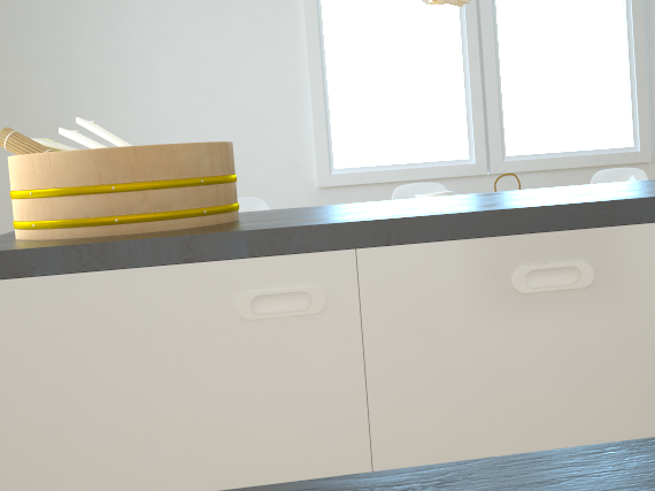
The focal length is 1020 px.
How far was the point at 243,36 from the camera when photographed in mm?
5397

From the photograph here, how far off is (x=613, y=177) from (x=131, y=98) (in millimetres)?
2498

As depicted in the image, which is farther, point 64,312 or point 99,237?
point 99,237

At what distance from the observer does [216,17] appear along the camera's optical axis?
5.38 m

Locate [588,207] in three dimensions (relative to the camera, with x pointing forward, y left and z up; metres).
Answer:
(1.54, -0.40, 0.06)

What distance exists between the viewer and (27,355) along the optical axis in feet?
4.87

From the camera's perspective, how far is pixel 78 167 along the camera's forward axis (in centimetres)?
161

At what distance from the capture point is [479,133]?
18.0ft

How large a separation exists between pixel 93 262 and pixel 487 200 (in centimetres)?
71

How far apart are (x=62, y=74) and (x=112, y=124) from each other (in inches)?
13.9

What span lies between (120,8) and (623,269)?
427 centimetres

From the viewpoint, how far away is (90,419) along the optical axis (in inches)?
59.0

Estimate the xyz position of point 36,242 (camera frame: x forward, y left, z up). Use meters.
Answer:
(1.61, 0.45, 0.01)

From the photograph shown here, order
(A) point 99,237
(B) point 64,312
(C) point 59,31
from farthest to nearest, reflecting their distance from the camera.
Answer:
(C) point 59,31
(A) point 99,237
(B) point 64,312

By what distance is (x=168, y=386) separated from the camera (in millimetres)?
1504

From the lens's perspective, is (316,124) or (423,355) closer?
(423,355)

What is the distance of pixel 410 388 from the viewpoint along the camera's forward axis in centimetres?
154

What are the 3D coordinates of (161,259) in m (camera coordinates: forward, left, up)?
(1.49, 0.24, -0.02)

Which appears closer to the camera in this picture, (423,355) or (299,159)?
(423,355)

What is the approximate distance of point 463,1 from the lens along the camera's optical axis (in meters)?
3.79

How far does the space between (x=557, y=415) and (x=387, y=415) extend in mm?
266

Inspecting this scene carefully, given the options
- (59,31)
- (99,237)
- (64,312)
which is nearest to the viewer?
(64,312)

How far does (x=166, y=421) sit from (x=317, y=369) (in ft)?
0.76
